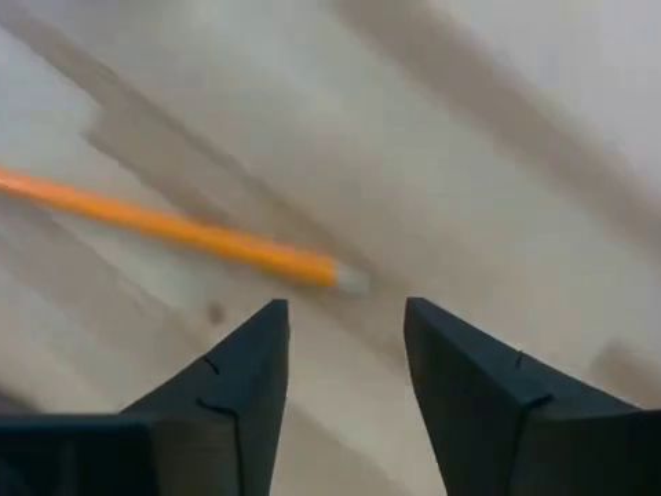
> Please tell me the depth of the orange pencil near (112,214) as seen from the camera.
about 5.8 inches
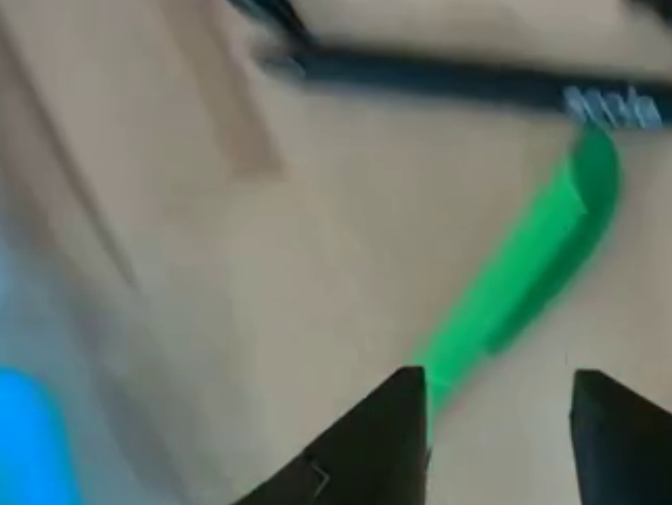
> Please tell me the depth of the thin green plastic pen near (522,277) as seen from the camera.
about 5.7 inches
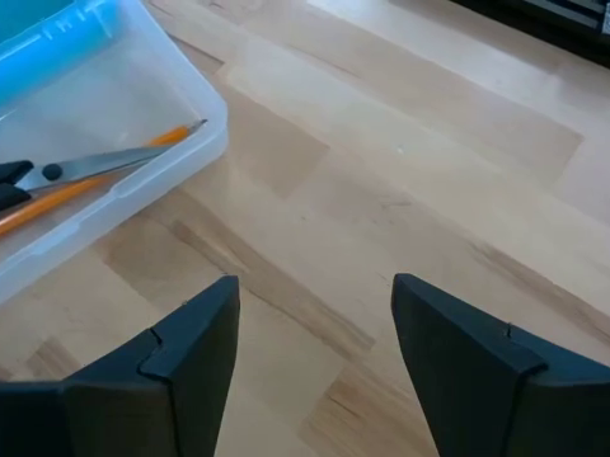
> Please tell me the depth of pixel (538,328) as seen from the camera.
about 7.8 inches
